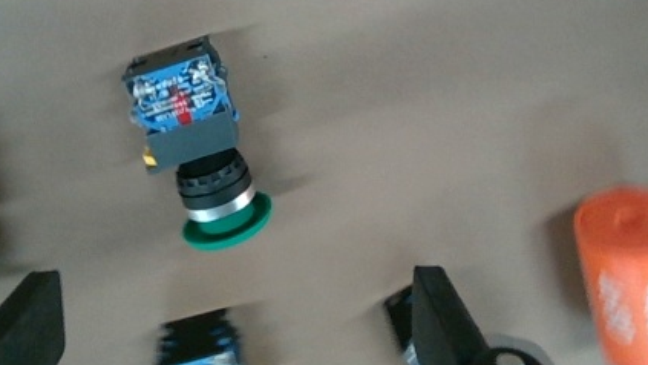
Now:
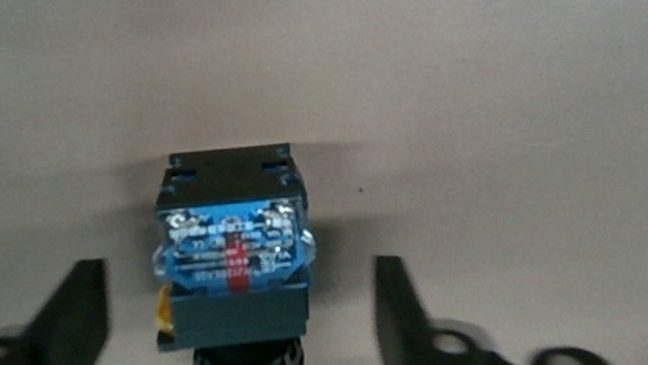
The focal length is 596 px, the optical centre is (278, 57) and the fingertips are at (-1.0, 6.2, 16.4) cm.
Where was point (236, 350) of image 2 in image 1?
[196, 164]
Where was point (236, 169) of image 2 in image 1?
[171, 53]
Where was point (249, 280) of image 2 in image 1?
[190, 115]
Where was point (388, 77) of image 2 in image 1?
out of view
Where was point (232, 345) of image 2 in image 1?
[192, 161]
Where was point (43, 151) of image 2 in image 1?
[54, 73]
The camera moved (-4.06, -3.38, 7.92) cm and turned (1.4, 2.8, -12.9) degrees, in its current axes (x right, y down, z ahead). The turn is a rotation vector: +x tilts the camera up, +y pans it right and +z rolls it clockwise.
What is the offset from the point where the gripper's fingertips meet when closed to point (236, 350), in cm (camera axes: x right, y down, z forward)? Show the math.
Same point in image 1: (196, 164)
Lens distortion: small
Without the rotation = (196, 164) rotated by (-1.4, -2.8, 12.9) degrees = (142, 155)
Parallax in y = 155 - 350 = -195 px
Pixels from centre = 155 - 57 = 98 px
Depth = (focal length * move down - pixels from centre * move ahead) / parallax = (596 * (-3.38) - 98 * 7.92) / (-195) = (-2014.48 - 776.16) / (-195) = -2790.64 / (-195) = 14.3 cm
Right of the camera = (x - centre x) * depth / focal length = (236 - 278) * 14.3 / 596 = -1.0 cm
Down from the camera = (y - centre y) * depth / focal length = (350 - 57) * 14.3 / 596 = 7.0 cm
Offset = (right, down, depth) - fingertips = (-1.0, 7.0, 14.3) - (-1.0, 6.2, 16.4) = (0.0, 0.8, -2.1) cm
Would the fingertips close on that exact spot? yes
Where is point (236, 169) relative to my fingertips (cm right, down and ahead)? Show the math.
Same point in image 1: (171, 53)
Lens distortion: small
Without the rotation = (171, 53) rotated by (-1.4, -2.8, 12.9) degrees = (143, 40)
Parallax in y = 40 - 169 = -129 px
Pixels from centre = 40 - 57 = -17 px
Depth = (focal length * move down - pixels from centre * move ahead) / parallax = (596 * (-3.38) - (-17) * 7.92) / (-129) = (-2014.48 - (-134.64)) / (-129) = -1879.84 / (-129) = 14.6 cm
Right of the camera = (x - centre x) * depth / focal length = (236 - 278) * 14.6 / 596 = -1.0 cm
Down from the camera = (y - centre y) * depth / focal length = (169 - 57) * 14.6 / 596 = 2.7 cm
Offset = (right, down, depth) - fingertips = (-1.0, 2.7, 14.6) - (-1.0, 6.2, 16.4) = (0.0, -3.5, -1.8) cm
Would the fingertips close on that exact spot? no
